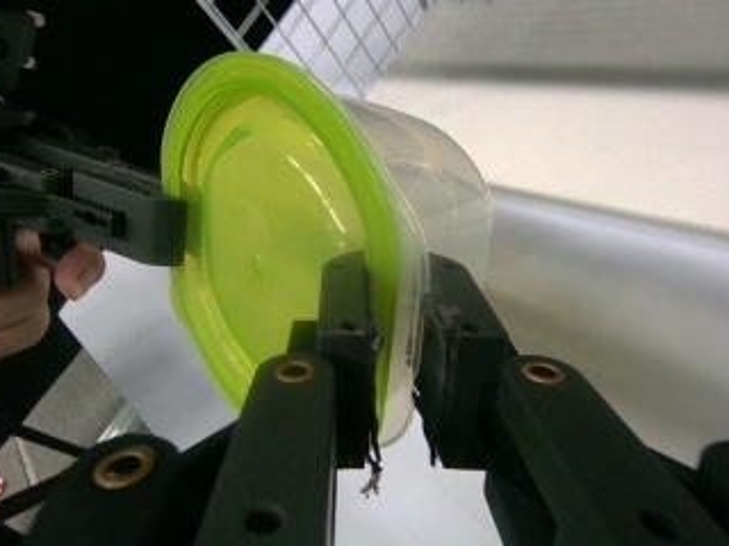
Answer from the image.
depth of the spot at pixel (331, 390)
6.8 centimetres.
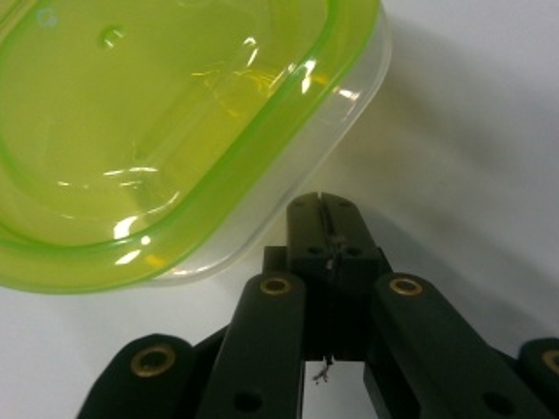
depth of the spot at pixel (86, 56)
16.8 centimetres.
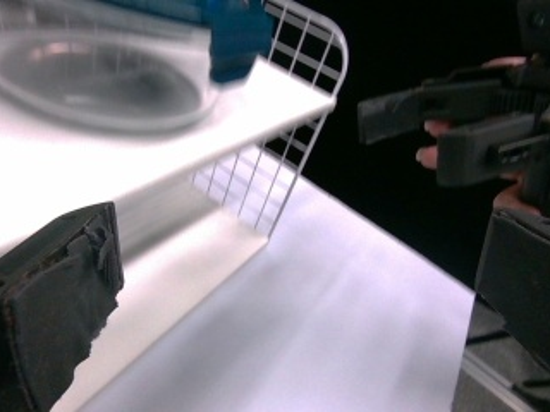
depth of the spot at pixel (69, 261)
6.8 centimetres.
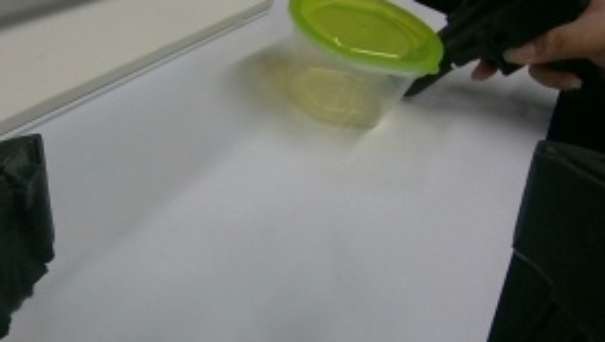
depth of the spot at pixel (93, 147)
25.0 centimetres.
